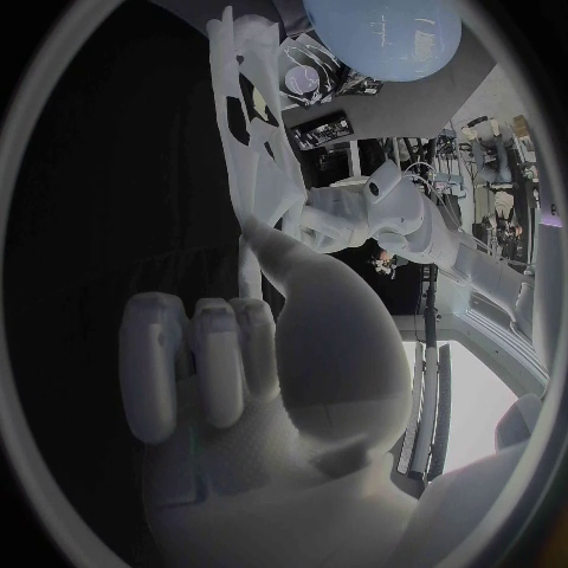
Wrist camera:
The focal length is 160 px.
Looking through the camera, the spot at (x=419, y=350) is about 40.7 centimeters away.
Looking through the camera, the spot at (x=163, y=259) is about 38.4 centimeters away.
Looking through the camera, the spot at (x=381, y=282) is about 235.6 centimeters away.
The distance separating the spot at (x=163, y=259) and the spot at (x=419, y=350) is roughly 84.8 centimeters.
